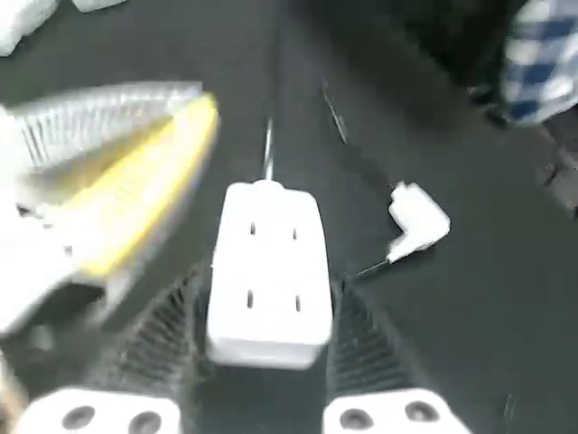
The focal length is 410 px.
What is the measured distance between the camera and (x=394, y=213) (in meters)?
0.38

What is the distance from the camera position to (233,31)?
411 millimetres

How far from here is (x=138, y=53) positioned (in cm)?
38.1

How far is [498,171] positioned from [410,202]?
0.414 ft

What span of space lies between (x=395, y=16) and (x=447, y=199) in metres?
0.22

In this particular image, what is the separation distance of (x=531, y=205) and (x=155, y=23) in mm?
413

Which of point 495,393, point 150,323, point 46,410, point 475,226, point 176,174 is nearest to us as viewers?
point 46,410

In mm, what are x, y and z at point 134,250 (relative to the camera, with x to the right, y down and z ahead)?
(-45, 12, 125)

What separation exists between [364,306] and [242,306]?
31mm

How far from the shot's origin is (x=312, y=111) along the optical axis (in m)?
0.40

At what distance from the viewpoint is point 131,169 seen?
0.432 ft

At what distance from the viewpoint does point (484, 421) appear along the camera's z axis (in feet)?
1.11

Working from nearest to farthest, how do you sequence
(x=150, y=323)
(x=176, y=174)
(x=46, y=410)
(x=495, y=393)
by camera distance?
1. (x=46, y=410)
2. (x=150, y=323)
3. (x=176, y=174)
4. (x=495, y=393)

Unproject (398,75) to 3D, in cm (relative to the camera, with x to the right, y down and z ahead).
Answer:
(12.2, -14.4, 43.7)

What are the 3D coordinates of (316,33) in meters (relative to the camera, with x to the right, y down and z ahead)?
(0.034, -0.187, 0.433)

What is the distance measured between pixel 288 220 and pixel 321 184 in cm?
26.0

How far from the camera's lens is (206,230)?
340 millimetres

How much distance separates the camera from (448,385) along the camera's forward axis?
1.119 feet

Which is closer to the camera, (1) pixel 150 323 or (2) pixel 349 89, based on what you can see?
(1) pixel 150 323

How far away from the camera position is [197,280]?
106mm

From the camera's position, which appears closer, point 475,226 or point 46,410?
point 46,410

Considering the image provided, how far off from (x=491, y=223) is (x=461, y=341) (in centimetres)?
12.0

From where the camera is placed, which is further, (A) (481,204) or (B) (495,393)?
(A) (481,204)
